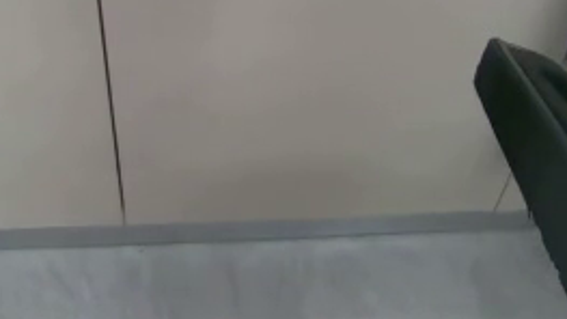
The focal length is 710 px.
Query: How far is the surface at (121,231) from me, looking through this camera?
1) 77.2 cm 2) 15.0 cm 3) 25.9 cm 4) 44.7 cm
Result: 1)
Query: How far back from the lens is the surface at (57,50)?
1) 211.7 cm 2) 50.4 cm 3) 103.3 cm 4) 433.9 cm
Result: 2)
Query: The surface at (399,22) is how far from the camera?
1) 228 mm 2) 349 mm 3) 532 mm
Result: 3)
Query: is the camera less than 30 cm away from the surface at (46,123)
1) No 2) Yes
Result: 1)
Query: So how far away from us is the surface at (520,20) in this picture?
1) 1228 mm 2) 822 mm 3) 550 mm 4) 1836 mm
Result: 3)
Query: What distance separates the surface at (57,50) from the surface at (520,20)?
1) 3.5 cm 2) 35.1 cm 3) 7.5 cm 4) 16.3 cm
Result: 2)
